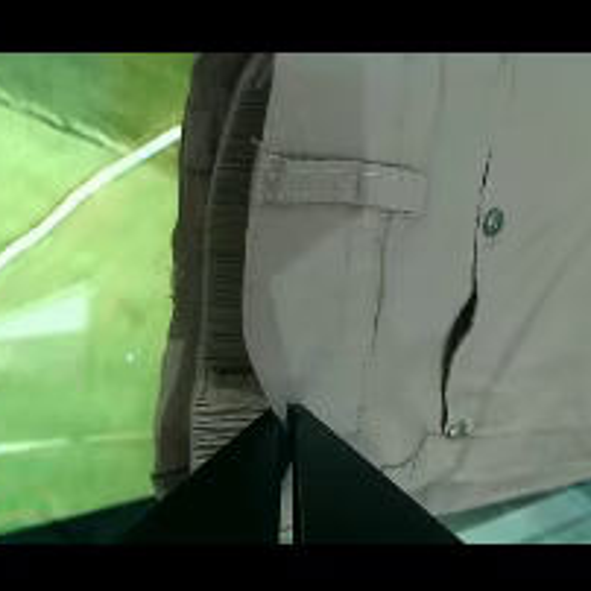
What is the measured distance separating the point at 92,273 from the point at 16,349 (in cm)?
2.9

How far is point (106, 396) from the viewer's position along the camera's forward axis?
0.669 feet

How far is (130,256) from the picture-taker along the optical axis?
7.61 inches

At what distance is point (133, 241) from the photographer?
19.2 centimetres

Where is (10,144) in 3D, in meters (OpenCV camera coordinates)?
(-0.069, -0.036, 0.168)

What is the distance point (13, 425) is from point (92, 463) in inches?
1.11

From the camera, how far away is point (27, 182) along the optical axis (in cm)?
17.3

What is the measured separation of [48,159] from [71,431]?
0.079 meters

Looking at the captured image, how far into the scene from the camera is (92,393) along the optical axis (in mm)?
201

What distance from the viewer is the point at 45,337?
188mm

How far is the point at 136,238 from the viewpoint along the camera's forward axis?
192mm

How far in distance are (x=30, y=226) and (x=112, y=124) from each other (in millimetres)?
33

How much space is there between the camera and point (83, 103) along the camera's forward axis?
0.173 meters

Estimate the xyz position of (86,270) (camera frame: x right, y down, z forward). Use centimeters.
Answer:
(-5.7, -0.7, 18.8)

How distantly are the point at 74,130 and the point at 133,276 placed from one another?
1.69 inches

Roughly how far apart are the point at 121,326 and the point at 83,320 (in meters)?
0.011

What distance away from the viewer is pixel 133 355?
204mm

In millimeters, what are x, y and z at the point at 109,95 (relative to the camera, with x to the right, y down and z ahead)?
(-47, -50, 176)
